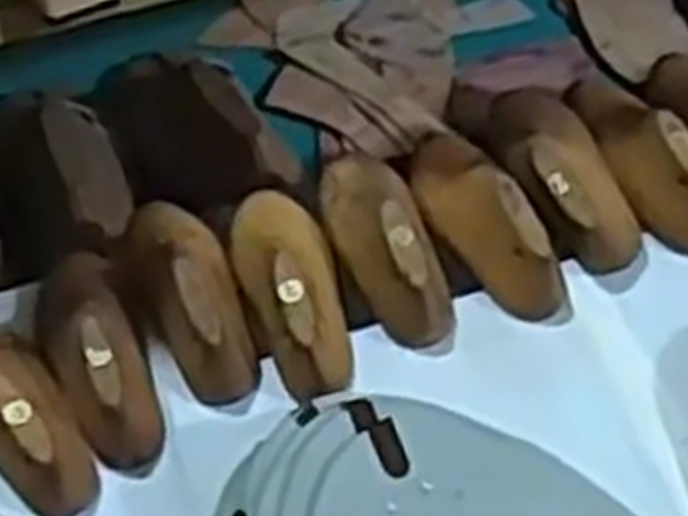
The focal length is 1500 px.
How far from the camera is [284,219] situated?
836 mm

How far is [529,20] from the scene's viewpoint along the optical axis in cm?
118.2

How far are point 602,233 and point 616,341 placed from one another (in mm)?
59

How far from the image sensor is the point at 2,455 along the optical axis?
76.3cm

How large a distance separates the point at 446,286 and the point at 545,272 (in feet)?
0.176

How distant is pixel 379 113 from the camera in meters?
1.110

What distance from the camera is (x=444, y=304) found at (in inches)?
31.19

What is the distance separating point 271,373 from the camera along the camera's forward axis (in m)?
0.802

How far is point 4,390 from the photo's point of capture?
749 millimetres

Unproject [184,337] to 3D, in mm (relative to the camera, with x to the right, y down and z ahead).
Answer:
(-82, 41, 787)

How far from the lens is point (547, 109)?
0.871 meters

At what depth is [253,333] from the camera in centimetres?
81.7

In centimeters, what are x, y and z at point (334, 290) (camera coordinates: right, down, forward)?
(-0.5, 1.7, 80.9)

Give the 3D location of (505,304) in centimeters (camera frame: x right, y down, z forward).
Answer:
(8.8, 2.5, 80.8)
